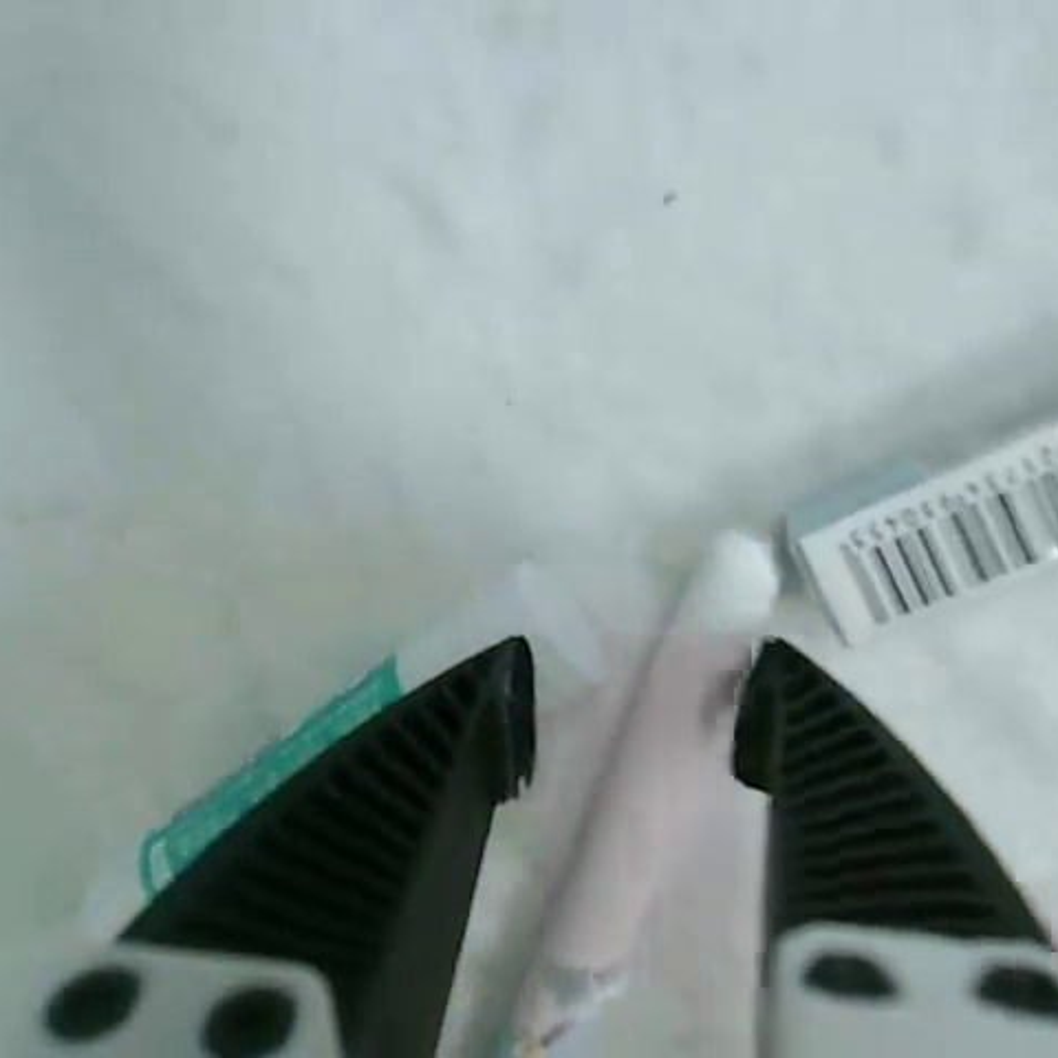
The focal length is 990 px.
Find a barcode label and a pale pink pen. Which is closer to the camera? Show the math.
Barcode label: pixel (1021, 519), depth ≈ 12.7 cm
Pale pink pen: pixel (624, 840), depth ≈ 15.0 cm
Depths: 12.7 < 15.0
Closer: barcode label
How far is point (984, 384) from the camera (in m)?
0.128
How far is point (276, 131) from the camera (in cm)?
13.6
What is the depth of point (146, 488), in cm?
15.2
